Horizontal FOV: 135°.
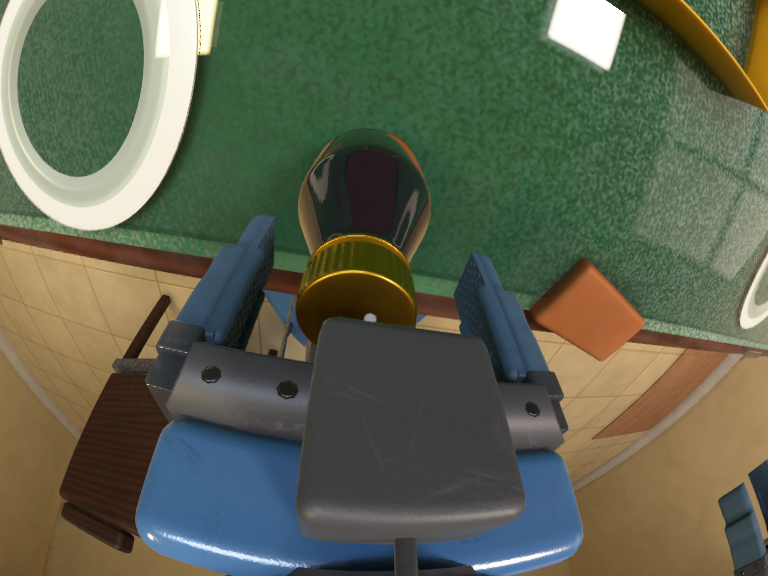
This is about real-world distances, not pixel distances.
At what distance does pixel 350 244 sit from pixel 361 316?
2.2cm

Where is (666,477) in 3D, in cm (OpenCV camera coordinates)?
(310.7, 208.4, 216.2)

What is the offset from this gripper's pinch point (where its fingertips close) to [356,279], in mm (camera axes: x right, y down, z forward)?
(-1, 13, -69)

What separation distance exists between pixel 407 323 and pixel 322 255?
0.110 ft

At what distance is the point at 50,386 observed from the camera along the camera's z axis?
2.007 m

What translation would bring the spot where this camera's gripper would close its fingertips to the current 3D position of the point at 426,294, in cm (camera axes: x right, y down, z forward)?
(4.1, 2.0, 10.6)

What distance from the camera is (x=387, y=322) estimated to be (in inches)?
3.91

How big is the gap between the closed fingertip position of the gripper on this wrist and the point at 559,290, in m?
0.174

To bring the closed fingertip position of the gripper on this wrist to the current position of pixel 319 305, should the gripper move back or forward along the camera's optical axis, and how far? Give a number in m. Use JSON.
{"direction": "back", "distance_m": 0.063}

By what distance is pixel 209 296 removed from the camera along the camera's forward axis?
93 millimetres

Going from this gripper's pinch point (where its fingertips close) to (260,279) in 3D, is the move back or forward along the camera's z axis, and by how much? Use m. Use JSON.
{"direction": "back", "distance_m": 0.026}

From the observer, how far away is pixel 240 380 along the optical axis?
0.064 metres

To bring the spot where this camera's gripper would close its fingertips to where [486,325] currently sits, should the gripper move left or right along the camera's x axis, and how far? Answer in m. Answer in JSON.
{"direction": "right", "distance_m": 0.048}

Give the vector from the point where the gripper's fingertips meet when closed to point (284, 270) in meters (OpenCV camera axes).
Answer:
(-0.072, 0.001, 0.089)

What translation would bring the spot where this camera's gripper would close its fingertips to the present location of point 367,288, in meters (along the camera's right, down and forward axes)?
(0.002, 0.015, -0.067)

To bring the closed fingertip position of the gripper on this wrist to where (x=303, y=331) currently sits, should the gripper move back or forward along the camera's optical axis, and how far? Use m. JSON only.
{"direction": "back", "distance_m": 0.056}

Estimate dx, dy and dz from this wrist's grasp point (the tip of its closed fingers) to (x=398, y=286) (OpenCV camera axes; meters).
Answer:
(0.010, 0.014, -0.067)

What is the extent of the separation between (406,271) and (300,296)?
0.109ft

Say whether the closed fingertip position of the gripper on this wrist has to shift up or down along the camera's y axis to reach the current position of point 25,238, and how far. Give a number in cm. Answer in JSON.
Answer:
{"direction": "up", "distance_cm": 4.2}

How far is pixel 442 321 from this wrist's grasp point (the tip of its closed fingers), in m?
1.255
